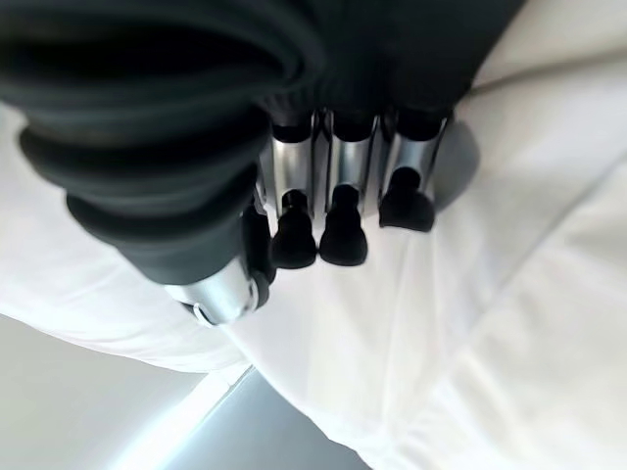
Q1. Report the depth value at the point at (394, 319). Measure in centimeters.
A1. Roughly 14.4 centimeters.

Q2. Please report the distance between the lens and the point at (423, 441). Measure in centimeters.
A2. Roughly 19.1 centimeters.

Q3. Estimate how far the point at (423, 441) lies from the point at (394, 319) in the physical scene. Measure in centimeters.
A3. Roughly 10.3 centimeters.

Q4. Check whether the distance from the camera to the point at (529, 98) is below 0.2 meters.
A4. Yep.

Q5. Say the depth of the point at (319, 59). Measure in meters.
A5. Roughly 0.073 meters.

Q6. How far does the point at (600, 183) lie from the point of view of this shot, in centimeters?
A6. Roughly 7.3 centimeters.

